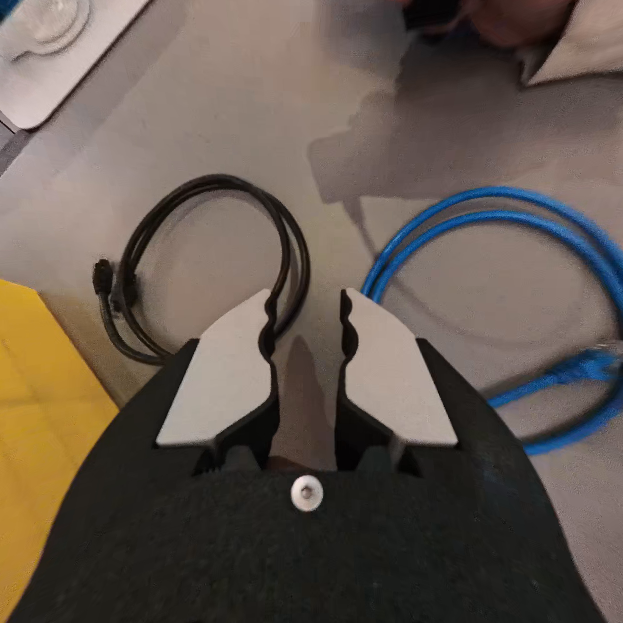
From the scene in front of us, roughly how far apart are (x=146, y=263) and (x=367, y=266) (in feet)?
0.595

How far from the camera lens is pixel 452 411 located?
0.223ft

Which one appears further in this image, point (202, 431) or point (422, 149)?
point (422, 149)

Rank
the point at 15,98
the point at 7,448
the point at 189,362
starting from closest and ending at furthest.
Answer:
the point at 189,362 < the point at 7,448 < the point at 15,98

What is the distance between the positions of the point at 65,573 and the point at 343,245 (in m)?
0.183

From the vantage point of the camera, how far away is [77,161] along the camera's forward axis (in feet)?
0.835

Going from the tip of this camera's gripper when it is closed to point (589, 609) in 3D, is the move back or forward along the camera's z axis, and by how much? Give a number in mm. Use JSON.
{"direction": "back", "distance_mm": 103}

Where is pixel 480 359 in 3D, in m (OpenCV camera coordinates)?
(0.103, 0.029, 0.160)

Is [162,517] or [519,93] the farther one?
[519,93]

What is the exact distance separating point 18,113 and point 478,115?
443 mm

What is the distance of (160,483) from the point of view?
54 mm

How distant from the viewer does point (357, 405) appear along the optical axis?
7.0 centimetres

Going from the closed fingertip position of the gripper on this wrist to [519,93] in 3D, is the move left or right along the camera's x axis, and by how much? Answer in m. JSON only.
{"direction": "right", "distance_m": 0.145}

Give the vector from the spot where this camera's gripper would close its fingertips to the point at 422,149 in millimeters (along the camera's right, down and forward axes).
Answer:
(81, -107, 45)

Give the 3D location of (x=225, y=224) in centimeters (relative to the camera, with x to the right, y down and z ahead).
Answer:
(-6.9, -7.0, 21.1)

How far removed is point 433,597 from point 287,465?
0.148 metres

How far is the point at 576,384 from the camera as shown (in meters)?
0.148

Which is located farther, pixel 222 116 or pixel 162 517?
pixel 222 116

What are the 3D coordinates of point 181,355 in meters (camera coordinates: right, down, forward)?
(-0.042, 0.015, 0.086)

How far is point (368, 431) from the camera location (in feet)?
0.220

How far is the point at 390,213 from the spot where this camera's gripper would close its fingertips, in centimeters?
9.3

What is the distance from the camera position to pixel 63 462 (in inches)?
5.32

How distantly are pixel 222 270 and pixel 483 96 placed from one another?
0.227 meters

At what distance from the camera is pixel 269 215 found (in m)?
0.204

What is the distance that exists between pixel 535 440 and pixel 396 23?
0.315m

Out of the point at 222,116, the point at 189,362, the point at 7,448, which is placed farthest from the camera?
the point at 222,116

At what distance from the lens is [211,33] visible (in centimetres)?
24.7
